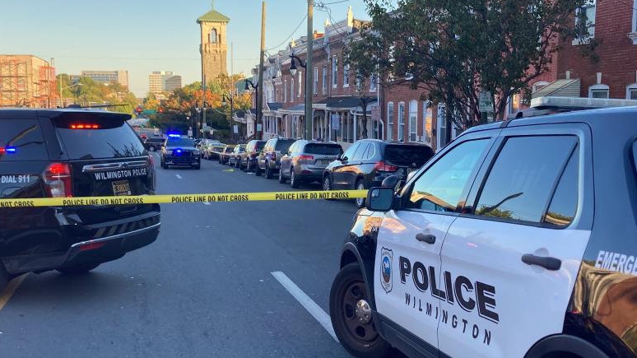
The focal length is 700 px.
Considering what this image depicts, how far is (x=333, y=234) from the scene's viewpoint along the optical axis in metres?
12.4

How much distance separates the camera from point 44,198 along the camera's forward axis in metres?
6.78

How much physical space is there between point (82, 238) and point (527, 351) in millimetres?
5018

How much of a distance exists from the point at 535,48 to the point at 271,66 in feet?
166

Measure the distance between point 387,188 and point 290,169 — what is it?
19.0 meters

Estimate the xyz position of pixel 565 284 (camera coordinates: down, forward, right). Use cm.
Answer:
(44, 293, 104)

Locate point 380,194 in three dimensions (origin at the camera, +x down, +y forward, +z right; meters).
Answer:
(0.11, 4.88, 0.44)

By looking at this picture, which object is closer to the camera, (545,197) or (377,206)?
(545,197)

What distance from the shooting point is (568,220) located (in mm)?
3097

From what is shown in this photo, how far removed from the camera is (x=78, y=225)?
6894 mm

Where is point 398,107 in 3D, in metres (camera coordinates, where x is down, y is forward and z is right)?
(-3.27, 31.86, 3.67)

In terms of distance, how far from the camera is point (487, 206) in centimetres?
382

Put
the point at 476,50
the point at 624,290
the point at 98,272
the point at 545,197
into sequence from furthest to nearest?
1. the point at 476,50
2. the point at 98,272
3. the point at 545,197
4. the point at 624,290

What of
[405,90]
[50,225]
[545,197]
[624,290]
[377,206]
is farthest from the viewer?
[405,90]

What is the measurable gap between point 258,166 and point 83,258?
77.0 ft

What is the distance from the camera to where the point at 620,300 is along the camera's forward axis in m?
2.67

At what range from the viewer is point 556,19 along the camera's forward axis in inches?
625

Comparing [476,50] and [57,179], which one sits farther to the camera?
[476,50]

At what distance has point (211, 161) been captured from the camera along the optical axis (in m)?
49.1

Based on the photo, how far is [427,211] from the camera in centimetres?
446

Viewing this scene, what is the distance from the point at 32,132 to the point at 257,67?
6522cm

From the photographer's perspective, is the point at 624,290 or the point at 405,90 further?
the point at 405,90

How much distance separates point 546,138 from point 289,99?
54989 millimetres
